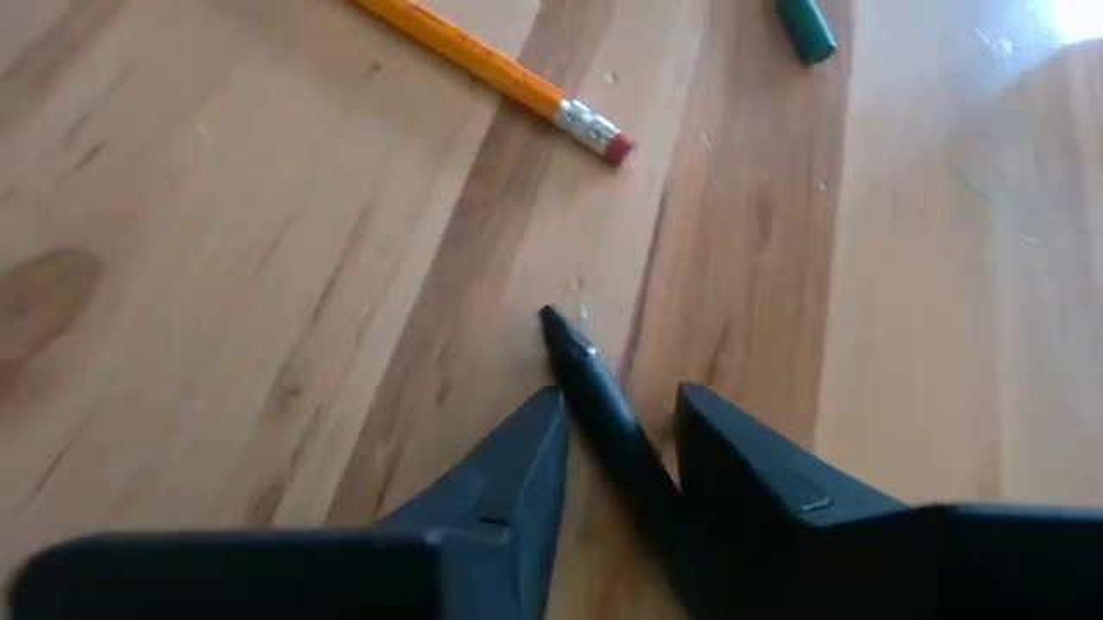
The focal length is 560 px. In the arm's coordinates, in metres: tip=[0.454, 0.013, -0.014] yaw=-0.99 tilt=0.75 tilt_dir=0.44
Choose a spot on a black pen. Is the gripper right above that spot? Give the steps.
Black pen: at (586, 388)
Going straight down, the gripper lands at: (615, 407)
Error right in the image ≈ -0.008 m
Error up in the image ≈ -0.002 m
Image right, in the arm's axes = (cos(yaw), sin(yaw)) = (cos(-0.99), sin(-0.99)) = (0.549, -0.836)
Image up, in the arm's axes = (-sin(yaw), cos(yaw)) = (0.836, 0.549)
Move = error right · image right + error up · image up = -0.008 · (0.549, -0.836) + (-0.002) · (0.836, 0.549) = (-0.006, 0.006) m
Target = tip + move = (0.454, 0.013) + (-0.006, 0.006) = (0.448, 0.019) m
Length of the move = √((-0.006)² + 0.006²) = 0.008 m
Lined up (within 0.02 m)? 0.008 < 0.02, so yes
